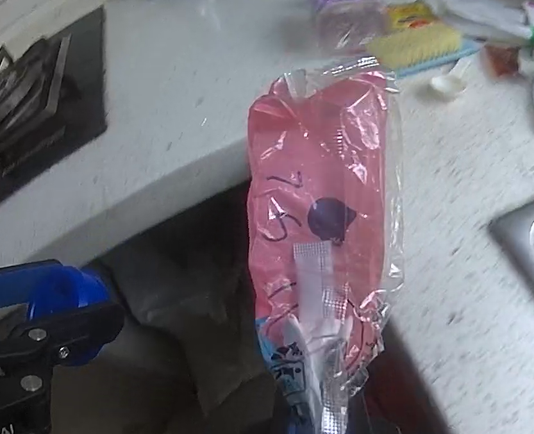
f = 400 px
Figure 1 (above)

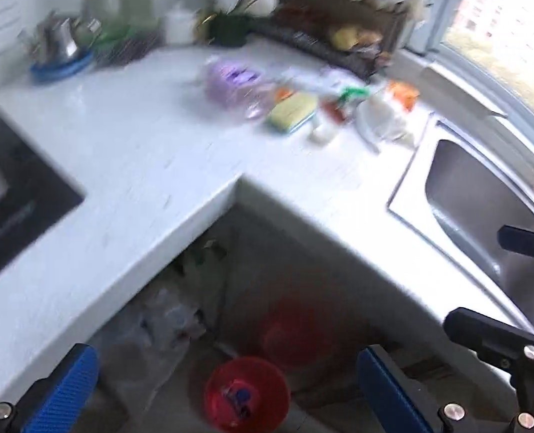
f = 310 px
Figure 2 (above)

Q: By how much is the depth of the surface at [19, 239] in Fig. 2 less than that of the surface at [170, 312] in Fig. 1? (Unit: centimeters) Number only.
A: 53.4
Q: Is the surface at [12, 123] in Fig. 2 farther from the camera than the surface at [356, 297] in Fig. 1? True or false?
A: True.
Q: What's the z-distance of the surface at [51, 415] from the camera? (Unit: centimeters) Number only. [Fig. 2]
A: 5.7
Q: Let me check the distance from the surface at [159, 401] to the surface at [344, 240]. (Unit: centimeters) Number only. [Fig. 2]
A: 86.6
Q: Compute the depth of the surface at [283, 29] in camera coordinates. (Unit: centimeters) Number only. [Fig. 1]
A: 43.6
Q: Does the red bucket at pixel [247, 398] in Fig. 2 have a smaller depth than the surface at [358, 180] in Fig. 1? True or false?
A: False.
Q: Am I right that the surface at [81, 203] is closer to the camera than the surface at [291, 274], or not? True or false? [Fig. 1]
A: False.
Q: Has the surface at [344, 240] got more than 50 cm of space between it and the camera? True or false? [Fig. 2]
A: False.
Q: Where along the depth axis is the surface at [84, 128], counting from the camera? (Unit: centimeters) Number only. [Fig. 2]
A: 35.4
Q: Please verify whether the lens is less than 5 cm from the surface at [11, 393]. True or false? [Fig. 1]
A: False.
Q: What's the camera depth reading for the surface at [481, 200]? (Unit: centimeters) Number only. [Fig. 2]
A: 60.4
